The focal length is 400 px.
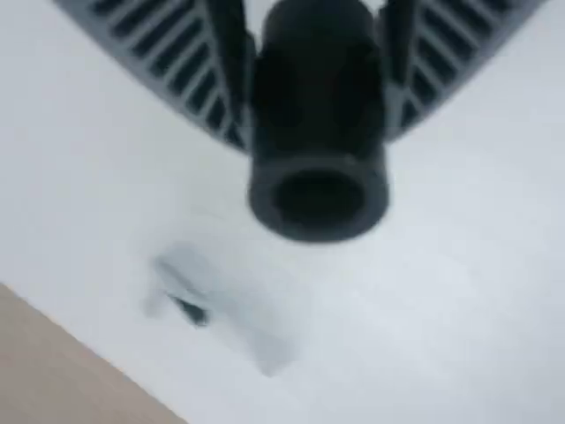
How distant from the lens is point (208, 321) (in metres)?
0.24

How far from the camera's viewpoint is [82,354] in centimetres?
22.4

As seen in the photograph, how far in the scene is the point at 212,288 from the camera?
0.25m

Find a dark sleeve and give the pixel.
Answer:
(318, 186)

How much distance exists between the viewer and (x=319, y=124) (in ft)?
0.18

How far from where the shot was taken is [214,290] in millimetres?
254

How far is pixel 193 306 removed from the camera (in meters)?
0.25

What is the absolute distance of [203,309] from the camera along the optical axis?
246mm
